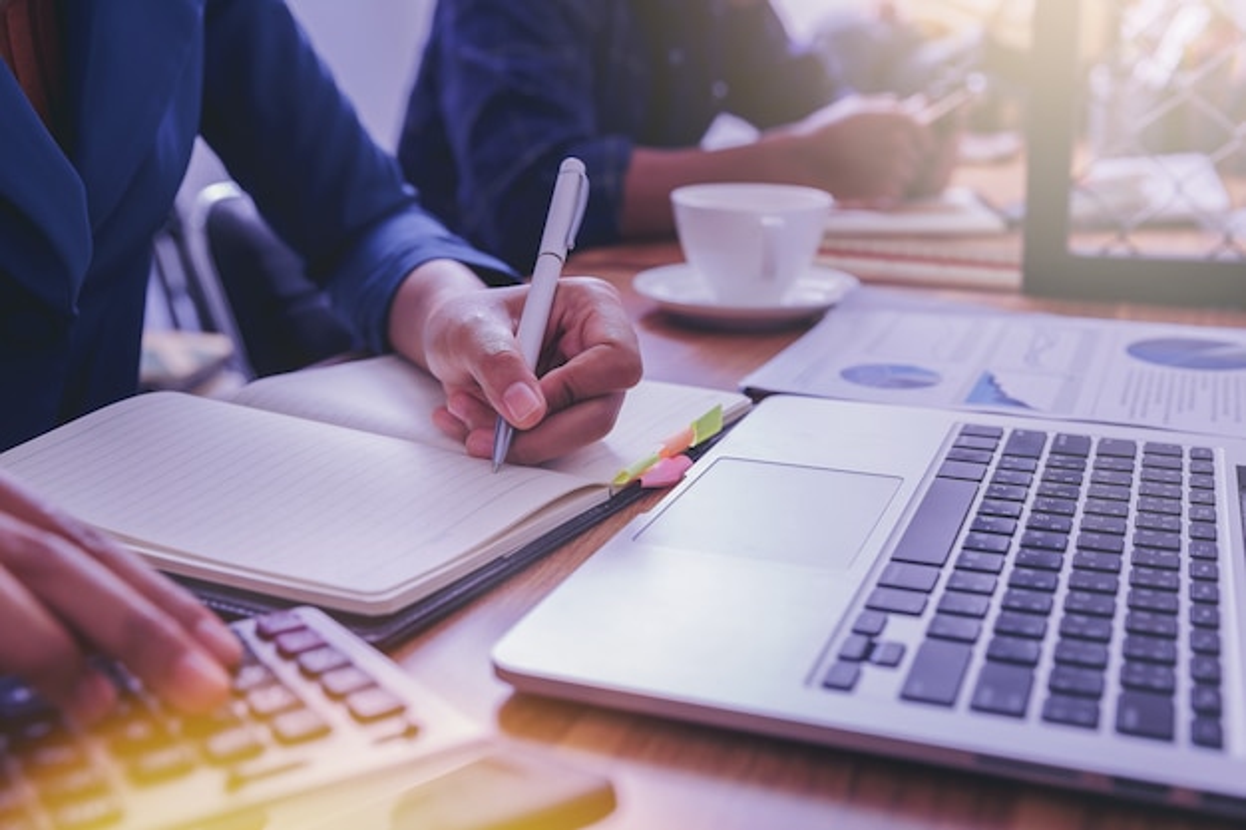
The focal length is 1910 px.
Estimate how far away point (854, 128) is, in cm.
133.7
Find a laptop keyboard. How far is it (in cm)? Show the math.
Pixel: (1057, 588)
Opposite edges: (866, 600), (1217, 580)
Size in pixels = sqrt((1217 - 866)**2 + (600 - 580)**2) = 352 px
True size ~ 12.1 cm
Depth = focal length * true size / size in pixels = 1910 * 12.1 / 352 = 65.7 cm
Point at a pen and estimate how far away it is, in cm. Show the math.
Pixel: (546, 273)
Opposite edges: (494, 468), (578, 162)
Size in pixels = sqrt((578 - 494)**2 + (468 - 162)**2) = 317 px
True size ~ 14.4 cm
Depth = focal length * true size / size in pixels = 1910 * 14.4 / 317 = 86.8 cm
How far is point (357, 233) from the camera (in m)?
1.091
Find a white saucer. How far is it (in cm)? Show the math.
Pixel: (713, 313)
Opposite edges: (633, 287), (854, 287)
Size in pixels = 854 - 633 = 221 px
True size ~ 12.4 cm
Depth = focal length * true size / size in pixels = 1910 * 12.4 / 221 = 107.2 cm
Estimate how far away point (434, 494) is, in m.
0.744
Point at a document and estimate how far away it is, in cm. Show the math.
Pixel: (1018, 365)
Opposite edges: (747, 377), (1245, 381)
Size in pixels = sqrt((1245 - 747)**2 + (381 - 377)**2) = 498 px
True size ~ 24.3 cm
Depth = focal length * true size / size in pixels = 1910 * 24.3 / 498 = 93.2 cm
